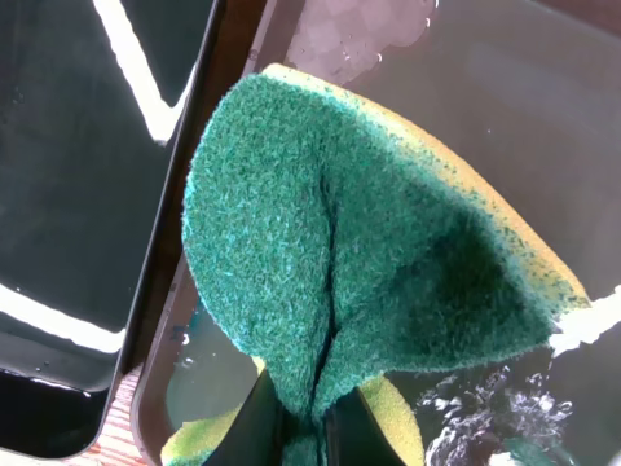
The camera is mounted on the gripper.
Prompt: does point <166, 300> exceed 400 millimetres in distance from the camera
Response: No

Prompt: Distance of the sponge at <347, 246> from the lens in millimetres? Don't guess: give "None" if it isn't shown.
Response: 77 millimetres

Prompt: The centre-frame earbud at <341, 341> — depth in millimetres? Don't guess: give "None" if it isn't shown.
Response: None

